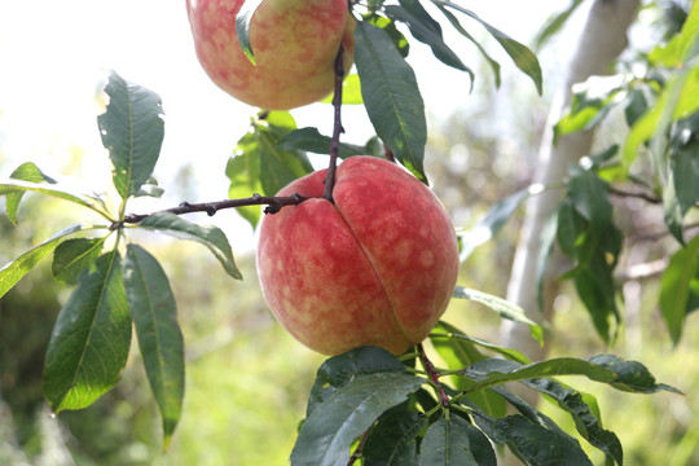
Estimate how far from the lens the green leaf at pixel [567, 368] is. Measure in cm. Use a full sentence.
The depth of the green leaf at pixel [567, 368] is 32.8cm.
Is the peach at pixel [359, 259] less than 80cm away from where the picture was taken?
yep
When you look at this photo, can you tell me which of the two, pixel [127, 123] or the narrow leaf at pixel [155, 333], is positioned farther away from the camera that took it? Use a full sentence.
Of the two, pixel [127, 123] and the narrow leaf at pixel [155, 333], the farther is pixel [127, 123].
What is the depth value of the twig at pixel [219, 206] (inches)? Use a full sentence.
The twig at pixel [219, 206] appears at a camera distance of 14.1in.
